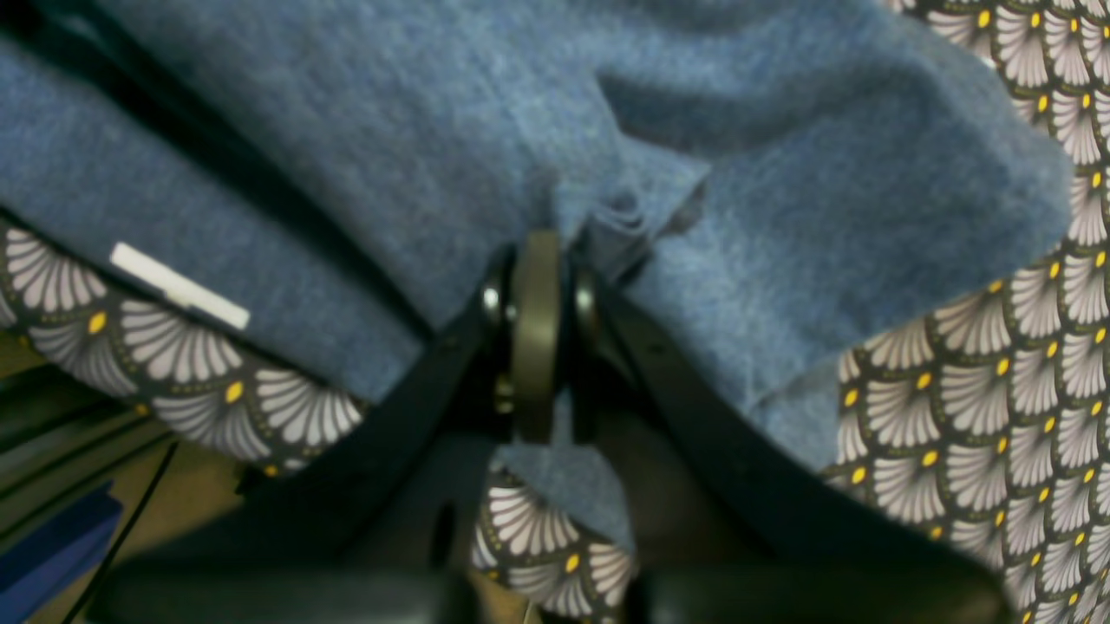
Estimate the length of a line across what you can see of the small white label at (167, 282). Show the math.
True size ≈ 3.9 cm
Edge pixels: (112, 252), (245, 325)
Size in pixels = sqrt((245 - 112)^2 + (325 - 252)^2) = 152 px
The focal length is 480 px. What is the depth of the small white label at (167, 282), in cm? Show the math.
Depth = focal length * true size / size in pixels = 480 * 3.9 / 152 = 12.3 cm
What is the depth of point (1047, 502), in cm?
17.9
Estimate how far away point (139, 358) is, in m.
0.132
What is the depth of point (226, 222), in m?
0.127
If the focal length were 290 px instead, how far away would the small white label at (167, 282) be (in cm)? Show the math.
Depth = focal length * true size / size in pixels = 290 * 3.9 / 152 = 7.4 cm
